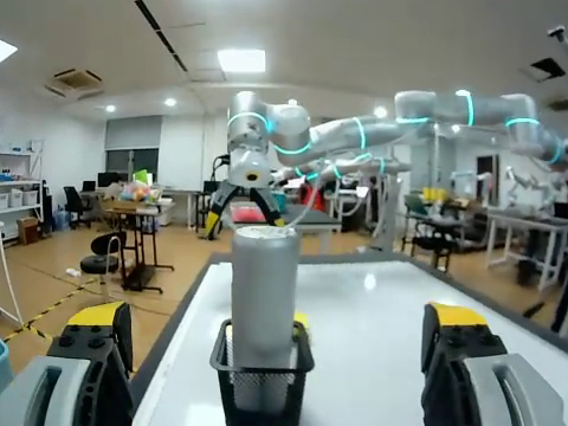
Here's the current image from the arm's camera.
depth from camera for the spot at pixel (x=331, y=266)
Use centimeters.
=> Roughly 70.1 cm.
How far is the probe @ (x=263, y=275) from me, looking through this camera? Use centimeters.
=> Estimated at 15.3 cm.
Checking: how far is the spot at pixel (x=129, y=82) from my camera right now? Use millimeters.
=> 3036 mm, roughly.
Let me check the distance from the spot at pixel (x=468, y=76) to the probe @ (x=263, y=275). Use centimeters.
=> The distance is about 397.4 cm.
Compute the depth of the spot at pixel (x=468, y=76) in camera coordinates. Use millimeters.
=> The spot at pixel (x=468, y=76) sits about 2427 mm away.
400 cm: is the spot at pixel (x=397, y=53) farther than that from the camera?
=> No.
